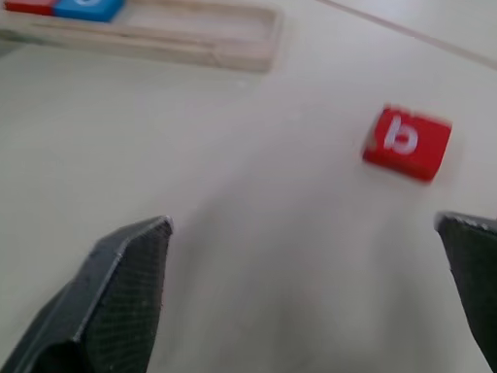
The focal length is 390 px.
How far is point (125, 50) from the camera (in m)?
0.200
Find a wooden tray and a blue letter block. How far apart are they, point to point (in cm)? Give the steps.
Wooden tray: at (158, 25), depth ≈ 21.1 cm
Blue letter block: at (91, 3), depth ≈ 21.4 cm
Offset in the image plane ≈ 4.1 cm
Depth offset = 21.4 − 21.1 = 0.3 cm
Total distance = √(offset in the image plane² + depth offset²) = √(4.1² + 0.3²) = 4.1 cm
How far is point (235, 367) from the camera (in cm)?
10.9
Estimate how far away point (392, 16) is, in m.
0.225
